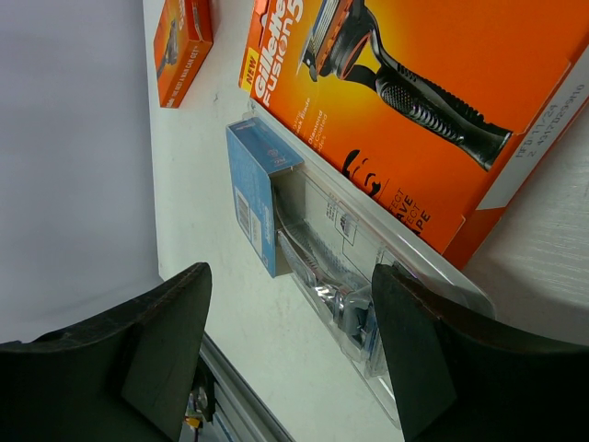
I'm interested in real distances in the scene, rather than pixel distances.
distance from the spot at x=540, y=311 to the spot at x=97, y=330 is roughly 13.3 cm
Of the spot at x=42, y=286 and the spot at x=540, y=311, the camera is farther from the spot at x=42, y=286.
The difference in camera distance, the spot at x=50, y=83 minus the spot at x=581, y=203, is 55.4 cm.
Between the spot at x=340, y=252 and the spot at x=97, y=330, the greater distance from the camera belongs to the spot at x=340, y=252.
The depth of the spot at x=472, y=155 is 11.2 cm.
